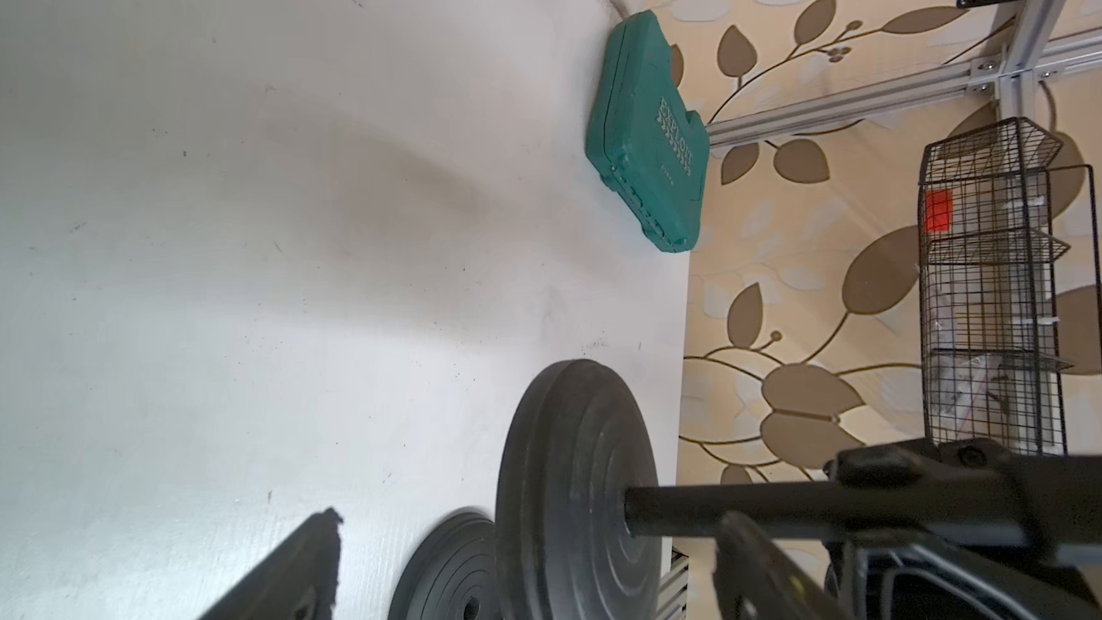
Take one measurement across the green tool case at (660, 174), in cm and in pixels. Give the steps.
Physical span ≈ 26.6 cm
Opposite edges: (606, 51), (693, 247)
Apparent span = sqrt((693 - 606)^2 + (247 - 51)^2) = 214 px
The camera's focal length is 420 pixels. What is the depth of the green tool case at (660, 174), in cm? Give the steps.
Distance from the camera = focal length * physical span / apparent span = 420 * 26.6 / 214 = 52.2 cm
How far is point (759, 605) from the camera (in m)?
0.08
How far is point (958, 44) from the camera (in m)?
0.58
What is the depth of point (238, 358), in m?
0.22
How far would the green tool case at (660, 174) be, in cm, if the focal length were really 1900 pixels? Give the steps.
Distance from the camera = focal length * physical span / apparent span = 1900 * 26.6 / 214 = 236.2 cm
